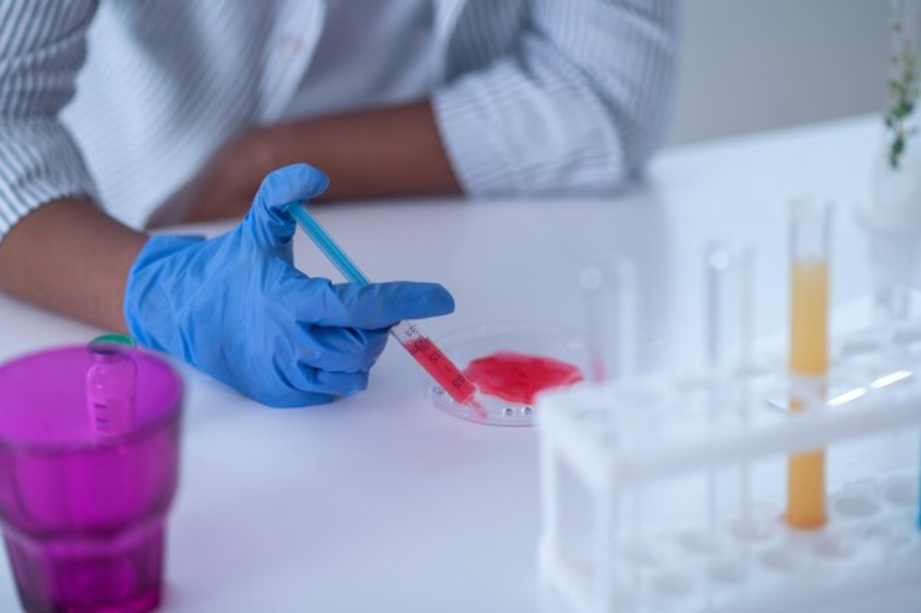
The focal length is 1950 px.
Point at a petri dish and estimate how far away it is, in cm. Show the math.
Position in the image: (495, 344)
Edges: (425, 397), (581, 332)
Span in the image = sqrt((581 - 425)^2 + (397 - 332)^2) = 169 px
True span: about 9.2 cm
Distance = focal length * true span / span in the image = 1950 * 9.2 / 169 = 106.2 cm
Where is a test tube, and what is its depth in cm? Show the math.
Position in the image: (809, 353)
Edges: (806, 527), (809, 200)
Span in the image = sqrt((809 - 806)^2 + (527 - 200)^2) = 327 px
True span: about 14.0 cm
Distance = focal length * true span / span in the image = 1950 * 14.0 / 327 = 83.5 cm
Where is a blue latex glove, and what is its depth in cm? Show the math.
Position in the image: (267, 306)
Edges: (128, 280), (449, 312)
Span in the image = sqrt((449 - 128)^2 + (312 - 280)^2) = 323 px
True span: about 16.6 cm
Distance = focal length * true span / span in the image = 1950 * 16.6 / 323 = 100.2 cm
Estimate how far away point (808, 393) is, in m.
0.829
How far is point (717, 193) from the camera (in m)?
1.302
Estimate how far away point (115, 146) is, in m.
1.423
